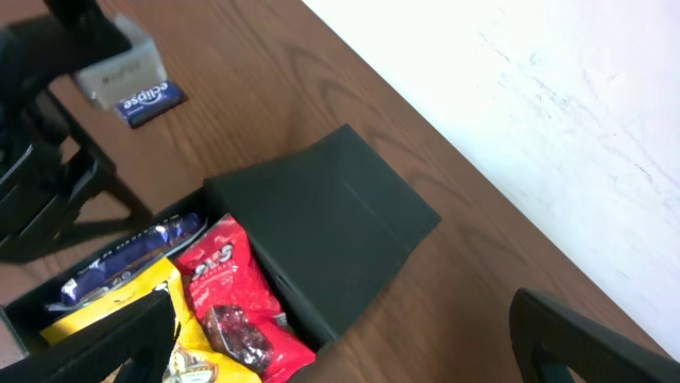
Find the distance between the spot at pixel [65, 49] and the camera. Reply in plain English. Maybe 16.8 cm.
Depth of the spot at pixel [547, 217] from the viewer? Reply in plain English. Depth: 53.4 cm.
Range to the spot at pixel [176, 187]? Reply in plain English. About 42.0 cm from the camera.
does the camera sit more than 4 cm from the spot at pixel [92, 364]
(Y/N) Y
